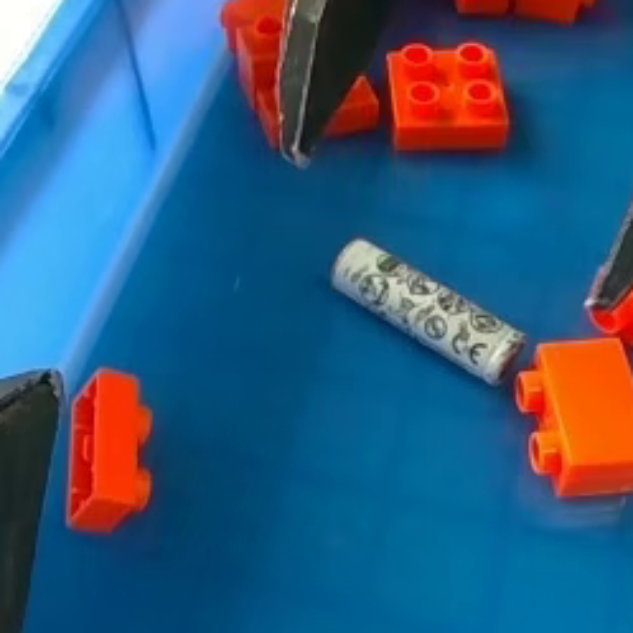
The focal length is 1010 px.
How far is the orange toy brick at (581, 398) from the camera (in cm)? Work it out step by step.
Physical span ≈ 3.2 cm
Endpoints: (569, 341), (601, 493)
Span in the image = √((601 - 569)² + (493 - 341)²) = 155 px
Depth = focal length × physical span / span in the image = 1010 × 3.2 / 155 = 20.9 cm
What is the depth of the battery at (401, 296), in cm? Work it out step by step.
Physical span ≈ 4.7 cm
Endpoints: (337, 257), (513, 363)
Span in the image = √((513 - 337)² + (363 - 257)²) = 205 px
Depth = focal length × physical span / span in the image = 1010 × 4.7 / 205 = 23.2 cm
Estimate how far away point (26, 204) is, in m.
0.194
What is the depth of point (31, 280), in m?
0.201
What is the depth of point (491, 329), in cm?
21.6
